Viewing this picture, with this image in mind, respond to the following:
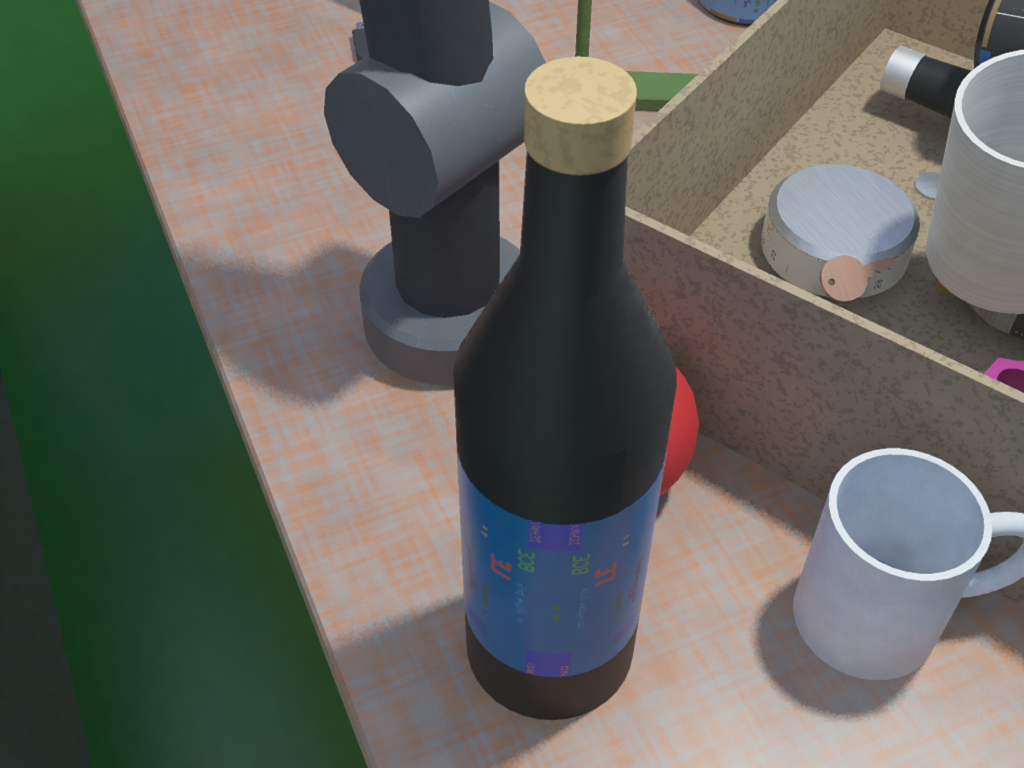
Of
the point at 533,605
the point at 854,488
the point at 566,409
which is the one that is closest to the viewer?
the point at 566,409

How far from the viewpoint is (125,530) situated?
156.4 cm

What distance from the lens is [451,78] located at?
534 mm

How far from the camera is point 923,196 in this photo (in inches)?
29.71

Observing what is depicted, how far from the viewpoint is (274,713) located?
1.402 meters

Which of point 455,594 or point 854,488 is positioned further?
point 455,594

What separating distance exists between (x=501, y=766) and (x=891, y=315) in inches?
13.42

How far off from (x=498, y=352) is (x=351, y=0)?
0.591 m

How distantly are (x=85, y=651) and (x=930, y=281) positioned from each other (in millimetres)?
1120

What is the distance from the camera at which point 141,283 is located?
6.089 ft

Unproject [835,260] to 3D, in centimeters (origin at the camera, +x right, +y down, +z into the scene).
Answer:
(17.6, -6.7, 66.6)

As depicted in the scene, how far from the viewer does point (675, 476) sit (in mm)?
574

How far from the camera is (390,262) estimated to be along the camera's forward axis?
669 mm

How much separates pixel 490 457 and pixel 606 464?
0.127 feet

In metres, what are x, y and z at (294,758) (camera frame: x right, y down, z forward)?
(-0.242, 0.418, 1.367)

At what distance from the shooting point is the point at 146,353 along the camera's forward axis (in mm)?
1763

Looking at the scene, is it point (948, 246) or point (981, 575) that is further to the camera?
point (948, 246)

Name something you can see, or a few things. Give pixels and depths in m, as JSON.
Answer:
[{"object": "bottle", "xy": [562, 416], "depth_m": 0.385}, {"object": "can", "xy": [838, 225], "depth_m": 0.685}]
